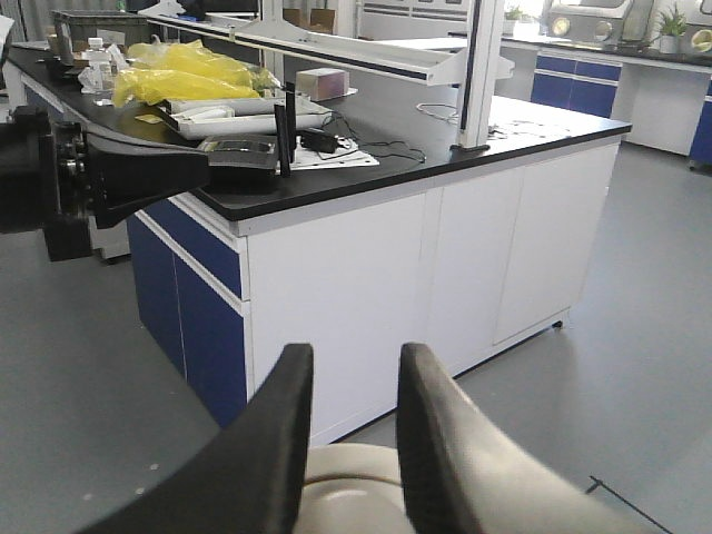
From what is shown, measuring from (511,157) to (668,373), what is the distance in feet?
2.98

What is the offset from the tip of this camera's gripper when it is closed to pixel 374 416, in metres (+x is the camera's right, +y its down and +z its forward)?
(0.047, 0.479, 1.559)

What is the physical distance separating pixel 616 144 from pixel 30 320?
2.09 m

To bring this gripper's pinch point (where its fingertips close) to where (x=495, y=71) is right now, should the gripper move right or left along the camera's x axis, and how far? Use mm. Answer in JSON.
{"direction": "right", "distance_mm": 320}

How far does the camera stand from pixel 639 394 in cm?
165.2

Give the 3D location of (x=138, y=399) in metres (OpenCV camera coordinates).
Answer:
(-0.627, 0.428, 1.572)

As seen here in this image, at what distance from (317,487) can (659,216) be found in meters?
3.35

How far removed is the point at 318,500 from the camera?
155mm

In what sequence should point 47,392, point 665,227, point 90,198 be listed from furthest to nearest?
point 665,227
point 47,392
point 90,198

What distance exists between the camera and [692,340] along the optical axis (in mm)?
1929

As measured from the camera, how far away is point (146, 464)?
53.69 inches

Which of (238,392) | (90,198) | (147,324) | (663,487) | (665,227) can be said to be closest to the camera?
(90,198)

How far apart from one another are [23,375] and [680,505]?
5.942 feet

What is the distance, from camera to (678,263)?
2511 mm

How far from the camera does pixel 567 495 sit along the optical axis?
0.226 ft

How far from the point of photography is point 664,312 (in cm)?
210.4

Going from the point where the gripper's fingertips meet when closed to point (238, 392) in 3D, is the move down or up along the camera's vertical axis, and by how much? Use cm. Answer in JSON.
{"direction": "down", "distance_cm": 29.4}

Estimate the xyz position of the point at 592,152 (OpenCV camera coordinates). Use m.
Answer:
(0.731, -0.304, 1.734)

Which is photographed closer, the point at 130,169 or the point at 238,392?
the point at 130,169

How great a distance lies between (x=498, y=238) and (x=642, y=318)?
841 mm

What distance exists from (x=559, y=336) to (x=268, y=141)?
126.2 cm

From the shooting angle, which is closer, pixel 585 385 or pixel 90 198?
pixel 90 198

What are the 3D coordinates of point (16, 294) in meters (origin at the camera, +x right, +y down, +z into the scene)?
(-1.289, 0.167, 2.078)

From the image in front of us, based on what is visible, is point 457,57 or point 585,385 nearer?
point 457,57

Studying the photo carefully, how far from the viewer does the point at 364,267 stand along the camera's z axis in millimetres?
1260

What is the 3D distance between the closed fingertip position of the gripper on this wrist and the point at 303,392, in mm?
26

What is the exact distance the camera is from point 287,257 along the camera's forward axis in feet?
3.65
